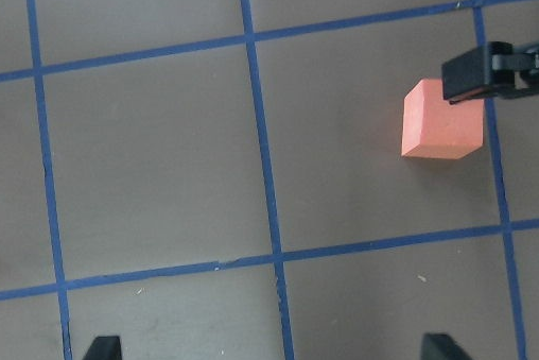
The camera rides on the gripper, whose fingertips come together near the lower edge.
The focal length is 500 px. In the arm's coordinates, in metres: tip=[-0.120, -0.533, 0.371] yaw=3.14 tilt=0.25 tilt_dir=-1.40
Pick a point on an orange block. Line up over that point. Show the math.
Orange block: at (441, 130)
Going straight down, the gripper lands at: (269, 276)
Offset right in the picture ≈ 0.161 m
Offset up in the picture ≈ 0.138 m
Picture right, in the arm's axes = (cos(yaw), sin(yaw)) = (cos(3.14), sin(3.14)) = (-1.000, 0.002)
Picture up, in the arm's axes = (-sin(yaw), cos(yaw)) = (-0.002, -1.000)
Move = offset right × picture right + offset up × picture up = 0.161 × (-1.000, 0.002) + 0.138 × (-0.002, -1.000) = (-0.161, -0.138) m
Goal = tip + move = (-0.120, -0.533) + (-0.161, -0.138) = (-0.281, -0.671) m
Distance to move = √((-0.161)² + (-0.138)²) = 0.212 m
Lined up before the move (within 0.02 m)? 0.212 ≥ 0.02, so no
